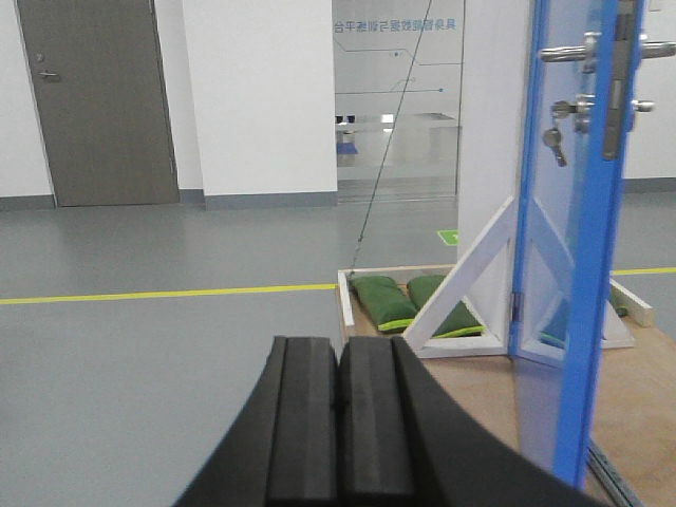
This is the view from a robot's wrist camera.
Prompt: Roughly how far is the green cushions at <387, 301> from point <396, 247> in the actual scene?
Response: 95 cm.

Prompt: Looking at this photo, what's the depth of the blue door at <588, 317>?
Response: 80 cm.

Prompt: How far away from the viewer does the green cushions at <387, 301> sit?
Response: 209 cm.

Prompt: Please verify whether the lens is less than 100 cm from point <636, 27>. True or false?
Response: True.

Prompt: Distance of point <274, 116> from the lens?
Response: 368 cm.

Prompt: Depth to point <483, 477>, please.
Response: 7 cm.

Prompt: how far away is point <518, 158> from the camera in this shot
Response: 165 cm.

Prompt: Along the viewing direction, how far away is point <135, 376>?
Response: 184 cm.

